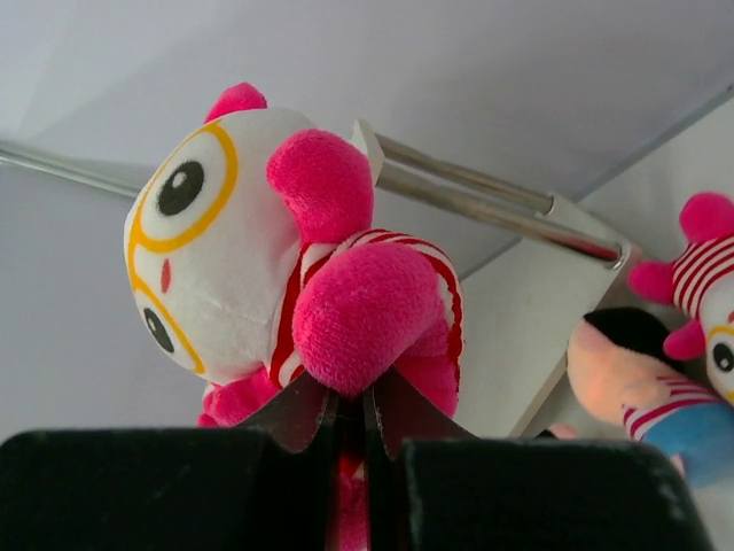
The estimated depth of the spot at pixel <314, 119> from the camera is 0.634m.
The estimated depth of the spot at pixel <197, 458> from the camera is 0.033m.
The estimated depth of the spot at pixel <690, 165> from the camera is 0.484m.
